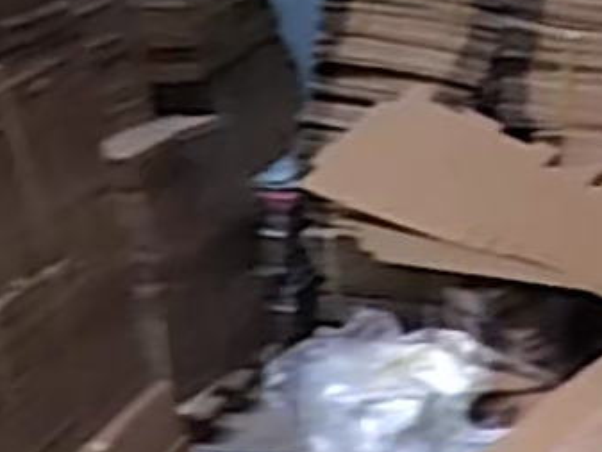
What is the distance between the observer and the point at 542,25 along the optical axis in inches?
101.19

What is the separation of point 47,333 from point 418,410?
2.027ft

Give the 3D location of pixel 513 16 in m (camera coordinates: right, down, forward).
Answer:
(0.428, -0.423, 2.595)

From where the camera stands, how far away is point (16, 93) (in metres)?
1.78

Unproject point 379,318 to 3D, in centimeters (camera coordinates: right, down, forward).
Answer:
(9.8, 11.5, 160.6)

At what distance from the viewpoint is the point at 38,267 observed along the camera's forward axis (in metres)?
1.81

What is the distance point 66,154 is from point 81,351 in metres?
0.28

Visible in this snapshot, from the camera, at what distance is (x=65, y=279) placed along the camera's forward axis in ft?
6.08

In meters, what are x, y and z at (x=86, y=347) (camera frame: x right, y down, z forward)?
(-0.295, 0.172, 1.902)

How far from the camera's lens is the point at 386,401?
1453mm

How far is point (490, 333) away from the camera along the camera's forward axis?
86.16 inches

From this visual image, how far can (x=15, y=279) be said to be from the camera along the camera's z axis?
177.0 centimetres

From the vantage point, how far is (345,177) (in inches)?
96.62

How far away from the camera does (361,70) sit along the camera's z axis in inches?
109.81
